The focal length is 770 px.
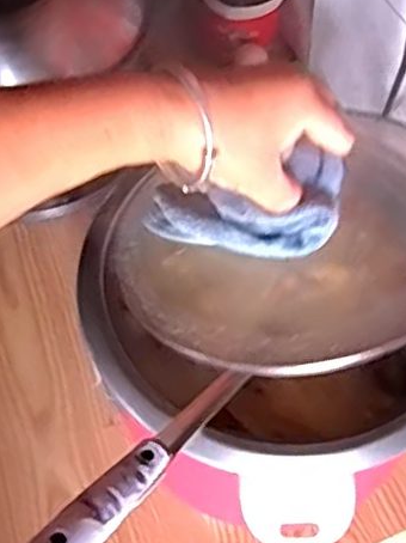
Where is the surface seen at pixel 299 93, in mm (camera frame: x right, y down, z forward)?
(52, -96, 407)

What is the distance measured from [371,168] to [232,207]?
0.163 meters

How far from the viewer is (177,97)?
37.4 centimetres

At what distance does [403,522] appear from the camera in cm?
66.0

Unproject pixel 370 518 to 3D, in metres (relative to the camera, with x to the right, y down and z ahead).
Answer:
(0.143, 0.207, 0.662)

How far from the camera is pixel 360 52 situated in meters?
0.806

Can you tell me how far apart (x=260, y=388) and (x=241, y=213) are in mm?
140

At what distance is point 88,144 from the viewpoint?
0.356 metres

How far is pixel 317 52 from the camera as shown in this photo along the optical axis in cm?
86.5

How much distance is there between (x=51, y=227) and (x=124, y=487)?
0.453m

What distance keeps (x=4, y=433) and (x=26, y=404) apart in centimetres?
3.1

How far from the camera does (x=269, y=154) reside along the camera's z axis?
405mm

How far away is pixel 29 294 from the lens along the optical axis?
0.770 metres

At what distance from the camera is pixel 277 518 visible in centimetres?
48.9

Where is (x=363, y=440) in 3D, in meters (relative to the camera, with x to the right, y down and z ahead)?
(0.098, 0.101, 0.470)

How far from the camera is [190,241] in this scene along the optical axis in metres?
0.481
